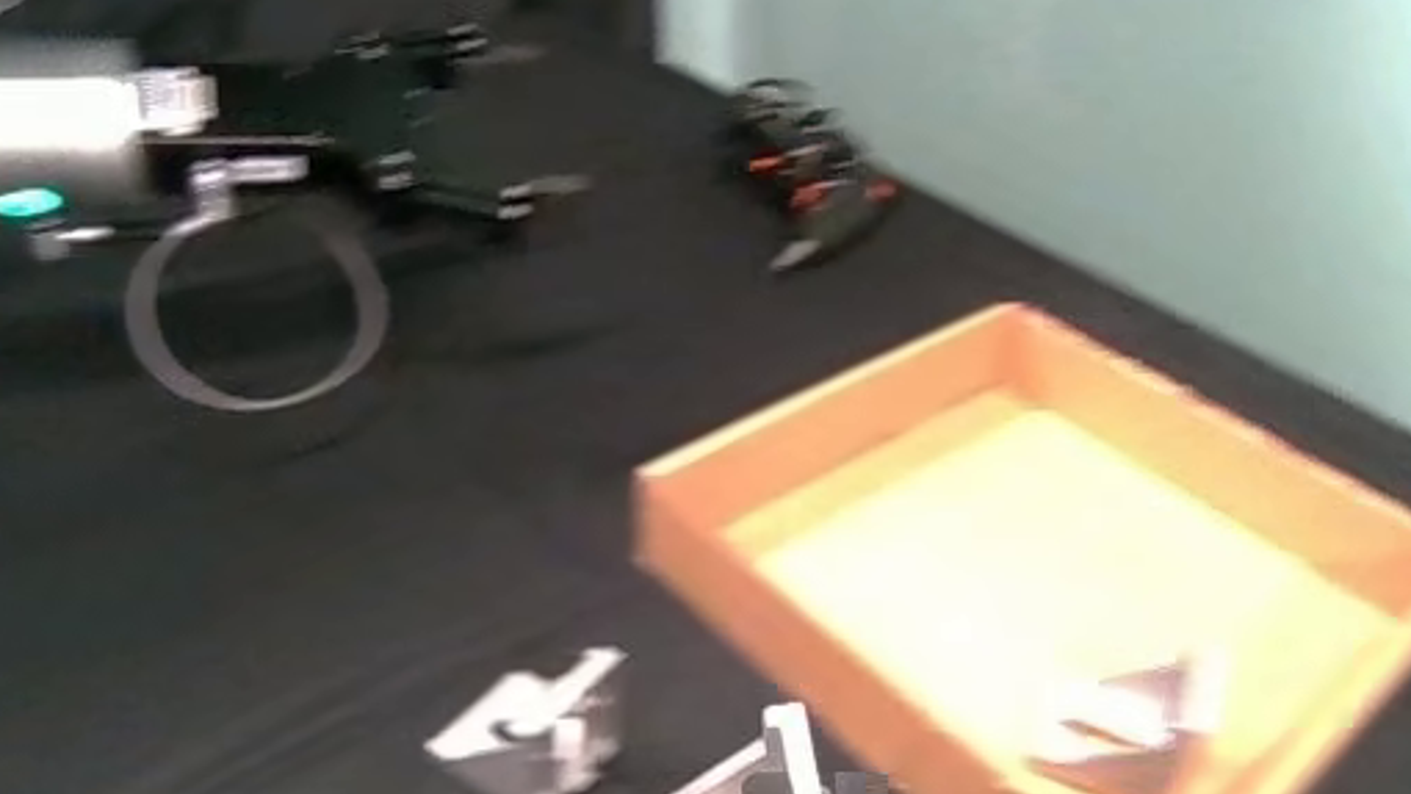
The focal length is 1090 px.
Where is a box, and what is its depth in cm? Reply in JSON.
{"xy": [1000, 507], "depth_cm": 41.7}
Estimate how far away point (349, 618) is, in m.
0.35
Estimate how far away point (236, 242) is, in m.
0.54
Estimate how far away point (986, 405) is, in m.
0.47
